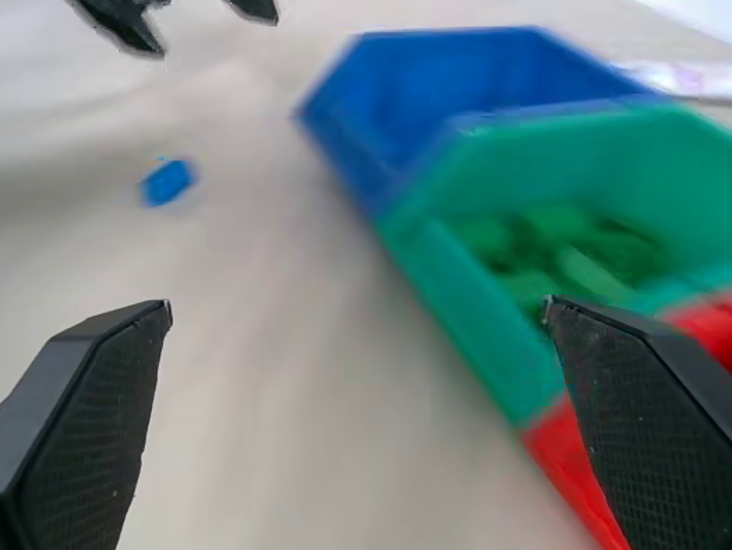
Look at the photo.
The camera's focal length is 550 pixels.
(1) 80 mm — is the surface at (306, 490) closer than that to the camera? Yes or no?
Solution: No.
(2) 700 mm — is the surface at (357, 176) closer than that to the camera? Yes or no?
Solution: Yes.
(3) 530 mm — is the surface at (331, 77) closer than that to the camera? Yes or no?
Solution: Yes.
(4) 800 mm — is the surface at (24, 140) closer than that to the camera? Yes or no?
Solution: Yes.
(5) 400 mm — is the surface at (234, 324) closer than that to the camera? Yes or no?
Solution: Yes.
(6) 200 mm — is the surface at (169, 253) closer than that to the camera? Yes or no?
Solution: No.
